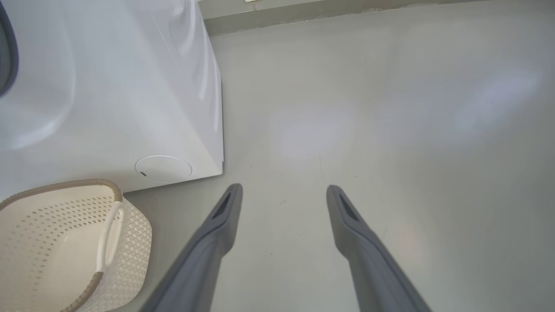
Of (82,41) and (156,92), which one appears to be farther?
(156,92)

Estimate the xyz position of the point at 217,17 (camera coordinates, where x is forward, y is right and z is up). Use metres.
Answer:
(0.852, -0.254, 0.572)

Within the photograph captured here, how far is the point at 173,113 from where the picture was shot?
0.336 meters

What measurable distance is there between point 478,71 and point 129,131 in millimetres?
978

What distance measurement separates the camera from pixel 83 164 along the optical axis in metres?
0.388

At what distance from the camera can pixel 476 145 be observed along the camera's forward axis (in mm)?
503

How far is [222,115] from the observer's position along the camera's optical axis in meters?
0.639

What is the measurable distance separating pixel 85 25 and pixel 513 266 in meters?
0.732

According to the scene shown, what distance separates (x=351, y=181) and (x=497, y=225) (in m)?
0.289

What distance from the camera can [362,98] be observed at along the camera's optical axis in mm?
635

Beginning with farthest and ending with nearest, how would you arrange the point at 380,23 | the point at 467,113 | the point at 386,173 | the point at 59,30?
the point at 380,23 → the point at 467,113 → the point at 386,173 → the point at 59,30

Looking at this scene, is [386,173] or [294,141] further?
[294,141]

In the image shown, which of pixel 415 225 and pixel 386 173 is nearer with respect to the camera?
pixel 415 225

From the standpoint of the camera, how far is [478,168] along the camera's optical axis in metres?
0.469

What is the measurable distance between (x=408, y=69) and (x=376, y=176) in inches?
17.58

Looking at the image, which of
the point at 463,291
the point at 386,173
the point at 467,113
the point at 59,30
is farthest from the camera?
the point at 467,113

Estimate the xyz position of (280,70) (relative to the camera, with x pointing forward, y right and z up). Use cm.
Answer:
(74.8, 0.8, 30.6)

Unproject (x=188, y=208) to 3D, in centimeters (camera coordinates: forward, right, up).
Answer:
(48.2, -20.7, -12.0)

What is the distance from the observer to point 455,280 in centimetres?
35.5

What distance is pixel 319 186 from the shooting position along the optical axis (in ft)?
1.582

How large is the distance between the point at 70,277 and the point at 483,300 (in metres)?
0.779

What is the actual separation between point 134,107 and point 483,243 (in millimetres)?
652

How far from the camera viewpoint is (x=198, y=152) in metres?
0.425
